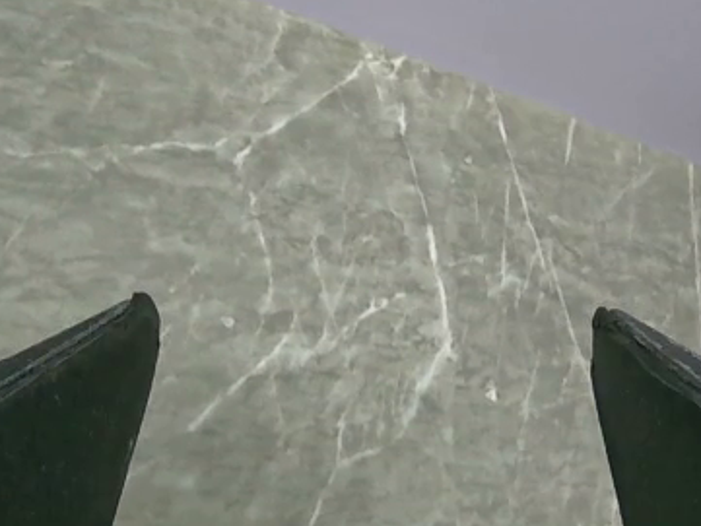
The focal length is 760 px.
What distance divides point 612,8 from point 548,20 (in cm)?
5.2

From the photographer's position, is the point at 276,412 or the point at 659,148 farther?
the point at 659,148

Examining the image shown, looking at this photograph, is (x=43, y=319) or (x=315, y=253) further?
(x=315, y=253)

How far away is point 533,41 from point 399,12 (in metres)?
0.118

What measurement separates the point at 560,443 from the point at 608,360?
385 mm

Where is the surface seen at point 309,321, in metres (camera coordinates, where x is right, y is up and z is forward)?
(-0.024, -0.034, 0.461)

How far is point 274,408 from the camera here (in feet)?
1.391

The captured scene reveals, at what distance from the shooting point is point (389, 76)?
601 millimetres

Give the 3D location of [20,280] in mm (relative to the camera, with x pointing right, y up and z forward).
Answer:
(-168, -9, 399)

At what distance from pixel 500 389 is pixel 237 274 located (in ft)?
0.609

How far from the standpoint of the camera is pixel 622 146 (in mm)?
699

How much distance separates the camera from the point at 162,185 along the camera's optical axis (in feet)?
1.517

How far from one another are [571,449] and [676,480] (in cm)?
42.0

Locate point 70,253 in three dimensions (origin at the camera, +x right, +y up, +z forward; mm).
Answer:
(-149, 6, 417)

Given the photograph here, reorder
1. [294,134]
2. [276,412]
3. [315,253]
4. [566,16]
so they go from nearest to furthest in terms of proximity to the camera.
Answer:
1. [276,412]
2. [315,253]
3. [294,134]
4. [566,16]

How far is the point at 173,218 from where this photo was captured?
45.6 cm

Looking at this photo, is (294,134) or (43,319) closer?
(43,319)

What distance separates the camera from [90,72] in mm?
481

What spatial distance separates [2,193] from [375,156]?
0.248 m

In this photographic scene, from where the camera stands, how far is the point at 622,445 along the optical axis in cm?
12.7

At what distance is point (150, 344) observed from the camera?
15.2 cm

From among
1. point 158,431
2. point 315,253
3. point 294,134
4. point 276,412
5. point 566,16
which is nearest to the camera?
point 158,431

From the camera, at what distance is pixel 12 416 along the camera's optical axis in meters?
0.100
